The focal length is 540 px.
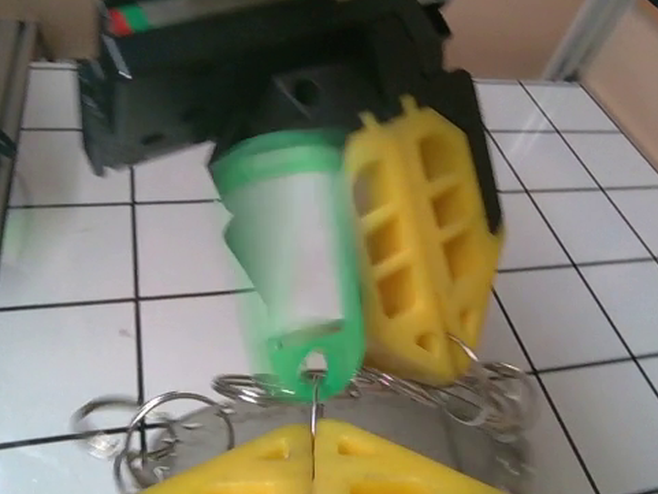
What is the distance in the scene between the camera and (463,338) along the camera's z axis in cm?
12.7

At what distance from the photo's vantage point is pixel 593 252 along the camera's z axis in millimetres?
546

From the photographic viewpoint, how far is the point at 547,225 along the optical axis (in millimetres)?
560

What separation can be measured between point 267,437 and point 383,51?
8.1 centimetres

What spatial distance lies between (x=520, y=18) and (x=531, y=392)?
0.550 metres

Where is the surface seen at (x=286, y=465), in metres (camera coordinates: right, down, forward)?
(-0.006, 0.030, 0.074)

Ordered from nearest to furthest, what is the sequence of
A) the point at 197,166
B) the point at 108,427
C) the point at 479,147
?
1. the point at 479,147
2. the point at 108,427
3. the point at 197,166

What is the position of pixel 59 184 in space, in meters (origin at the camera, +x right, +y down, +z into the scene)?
(-0.233, -0.054, 0.454)

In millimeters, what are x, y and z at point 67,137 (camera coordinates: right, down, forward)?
(-244, -102, 491)

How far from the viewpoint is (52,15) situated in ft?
1.951

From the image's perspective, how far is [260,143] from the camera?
0.358ft

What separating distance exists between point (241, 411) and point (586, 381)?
0.912 feet

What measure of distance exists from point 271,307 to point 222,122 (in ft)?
0.154

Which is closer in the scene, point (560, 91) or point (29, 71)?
point (29, 71)

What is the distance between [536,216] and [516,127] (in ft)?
0.498

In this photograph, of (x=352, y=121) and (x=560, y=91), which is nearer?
(x=352, y=121)

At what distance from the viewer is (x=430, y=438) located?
380mm

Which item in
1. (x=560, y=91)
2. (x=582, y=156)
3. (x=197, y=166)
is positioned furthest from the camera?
(x=560, y=91)

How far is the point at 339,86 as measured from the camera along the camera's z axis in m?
0.113

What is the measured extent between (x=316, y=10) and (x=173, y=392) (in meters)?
0.305

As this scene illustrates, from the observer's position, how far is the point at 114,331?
377 millimetres

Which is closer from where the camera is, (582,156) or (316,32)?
(316,32)

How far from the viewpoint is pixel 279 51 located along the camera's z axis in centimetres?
10.8
